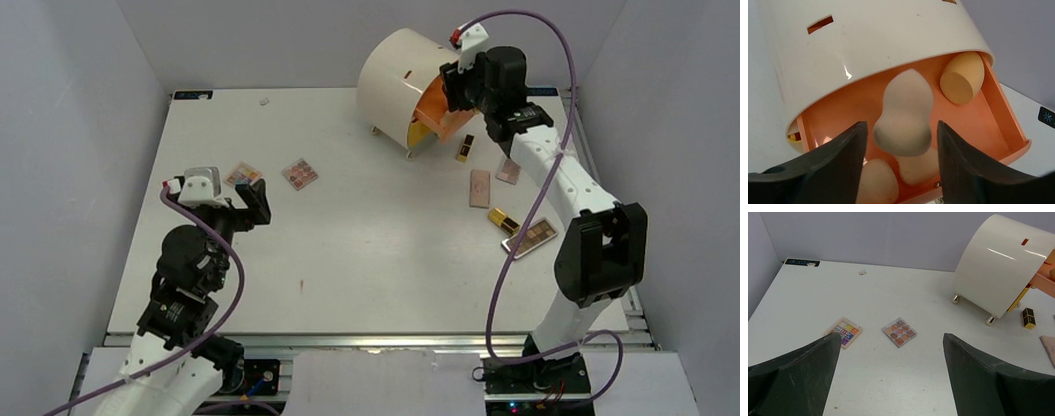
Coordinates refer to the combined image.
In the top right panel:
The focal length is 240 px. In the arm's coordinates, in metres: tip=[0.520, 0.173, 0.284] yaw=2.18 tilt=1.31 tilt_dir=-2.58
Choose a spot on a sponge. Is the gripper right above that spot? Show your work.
Sponge: pixel (904, 112)
Where the gripper would land: (901, 128)
Error right in the image ≈ 0.001 m
Error up in the image ≈ 0.010 m
Image right, in the arm's axes = (cos(yaw), sin(yaw)) = (cos(2.18), sin(2.18)) = (-0.572, 0.820)
Image up, in the arm's axes = (-sin(yaw), cos(yaw)) = (-0.820, -0.572)
Move = error right × image right + error up × image up = 0.001 × (-0.572, 0.820) + 0.010 × (-0.820, -0.572) = (-0.009, -0.005) m
New position = tip + move = (0.520, 0.173) + (-0.009, -0.005) = (0.511, 0.168) m
Length of the move = √((-0.009)² + (-0.005)²) = 0.010 m
Lined up (within 0.02 m)? 0.010 < 0.02, so yes
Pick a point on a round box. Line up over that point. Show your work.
Round box: pixel (868, 11)
Where the gripper would land: (901, 128)
Error right in the image ≈ -0.028 m
Error up in the image ≈ 0.093 m
Image right, in the arm's axes = (cos(yaw), sin(yaw)) = (cos(2.18), sin(2.18)) = (-0.572, 0.820)
Image up, in the arm's axes = (-sin(yaw), cos(yaw)) = (-0.820, -0.572)
Move = error right × image right + error up × image up = -0.028 × (-0.572, 0.820) + 0.093 × (-0.820, -0.572) = (-0.060, -0.076) m
New position = tip + move = (0.520, 0.173) + (-0.060, -0.076) = (0.460, 0.097) m
Length of the move = √((-0.060)² + (-0.076)²) = 0.097 m
Lined up already (within 0.02 m)? 0.097 ≥ 0.02, so no
